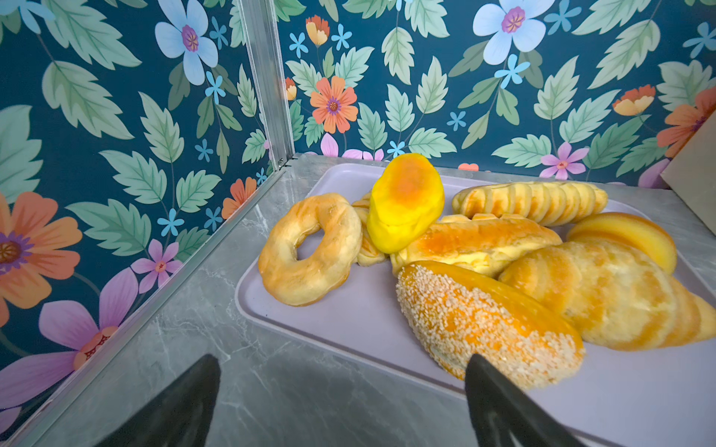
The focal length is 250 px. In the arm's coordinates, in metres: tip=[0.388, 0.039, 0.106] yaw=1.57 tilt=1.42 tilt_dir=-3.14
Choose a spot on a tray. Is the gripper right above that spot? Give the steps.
Tray: at (637, 399)
Going straight down, the gripper lands: below the image
Offset right in the image ≈ 0.190 m
Offset up in the image ≈ 0.022 m
Image right, in the arm's axes = (cos(yaw), sin(yaw)) = (cos(1.57), sin(1.57)) = (0.001, 1.000)
Image up, in the arm's axes = (-sin(yaw), cos(yaw)) = (-1.000, 0.001)
Move = offset right × image right + offset up × image up = 0.190 × (0.001, 1.000) + 0.022 × (-1.000, 0.001) = (-0.022, 0.190) m
Target = tip + move = (0.388, 0.039) + (-0.022, 0.190) = (0.366, 0.229) m
Distance to move = √((-0.022)² + 0.190²) = 0.191 m
Lined up (within 0.02 m)? 0.191 ≥ 0.02, so no
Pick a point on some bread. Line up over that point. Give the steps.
Bread: at (466, 314)
Going straight down, the gripper lands: below the image
Offset right in the image ≈ 0.070 m
Offset up in the image ≈ 0.040 m
Image right, in the arm's axes = (cos(yaw), sin(yaw)) = (cos(1.57), sin(1.57)) = (0.001, 1.000)
Image up, in the arm's axes = (-sin(yaw), cos(yaw)) = (-1.000, 0.001)
Move = offset right × image right + offset up × image up = 0.070 × (0.001, 1.000) + 0.040 × (-1.000, 0.001) = (-0.040, 0.070) m
Target = tip + move = (0.388, 0.039) + (-0.040, 0.070) = (0.348, 0.109) m
Distance to move = √((-0.040)² + 0.070²) = 0.081 m
Lined up already (within 0.02 m)? 0.081 ≥ 0.02, so no
